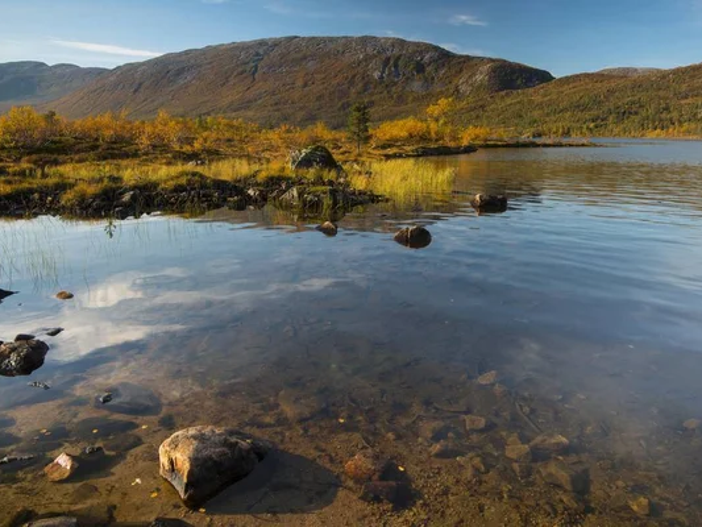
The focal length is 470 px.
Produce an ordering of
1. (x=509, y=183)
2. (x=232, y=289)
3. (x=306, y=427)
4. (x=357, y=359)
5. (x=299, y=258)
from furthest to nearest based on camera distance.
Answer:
(x=509, y=183) → (x=299, y=258) → (x=232, y=289) → (x=357, y=359) → (x=306, y=427)

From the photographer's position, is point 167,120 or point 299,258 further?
point 167,120

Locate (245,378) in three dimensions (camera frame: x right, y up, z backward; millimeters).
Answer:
(-1638, -1787, -7200)

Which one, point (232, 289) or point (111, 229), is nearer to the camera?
point (232, 289)

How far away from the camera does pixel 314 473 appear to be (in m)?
5.21

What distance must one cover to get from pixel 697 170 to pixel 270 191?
4098 centimetres

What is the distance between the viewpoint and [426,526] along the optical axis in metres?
4.52

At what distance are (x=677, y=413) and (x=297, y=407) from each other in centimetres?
512

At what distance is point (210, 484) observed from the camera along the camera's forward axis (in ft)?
15.9

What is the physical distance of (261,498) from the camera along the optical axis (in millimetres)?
4830

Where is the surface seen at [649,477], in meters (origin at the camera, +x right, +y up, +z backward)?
(3.28, -2.35, -5.23)

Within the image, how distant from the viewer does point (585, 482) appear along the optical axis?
514 centimetres

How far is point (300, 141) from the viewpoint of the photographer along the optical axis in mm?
76534

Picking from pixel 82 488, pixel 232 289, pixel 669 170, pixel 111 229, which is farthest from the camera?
pixel 669 170

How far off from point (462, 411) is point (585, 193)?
92.3 feet

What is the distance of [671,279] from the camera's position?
39.9 feet

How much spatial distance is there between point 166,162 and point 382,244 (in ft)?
97.1

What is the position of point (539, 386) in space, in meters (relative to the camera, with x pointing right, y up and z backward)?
(2.80, -1.84, -7.06)

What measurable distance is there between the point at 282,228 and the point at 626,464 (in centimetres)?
1550

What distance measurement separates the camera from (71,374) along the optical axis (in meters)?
7.28

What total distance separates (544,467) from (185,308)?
757cm

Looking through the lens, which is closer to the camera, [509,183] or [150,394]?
[150,394]

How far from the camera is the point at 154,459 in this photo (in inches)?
211
